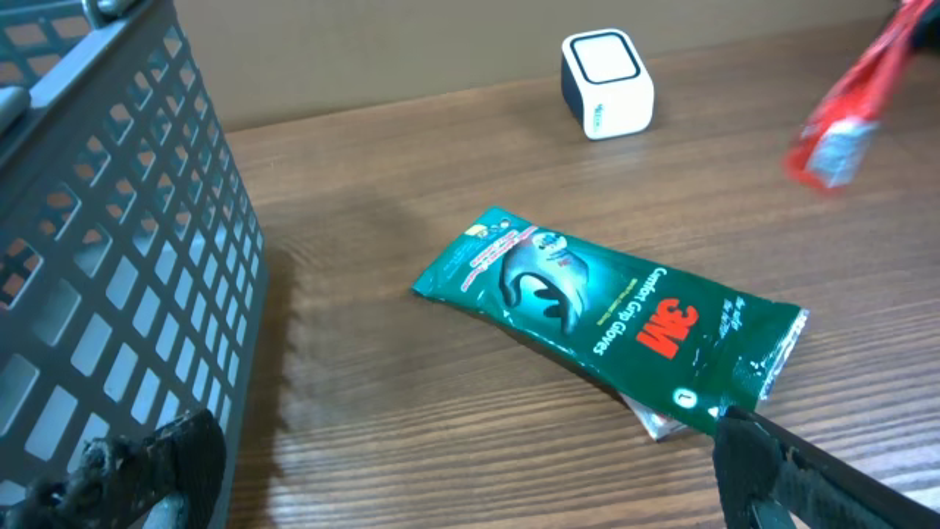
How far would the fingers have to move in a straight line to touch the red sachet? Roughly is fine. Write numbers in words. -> twenty-four centimetres
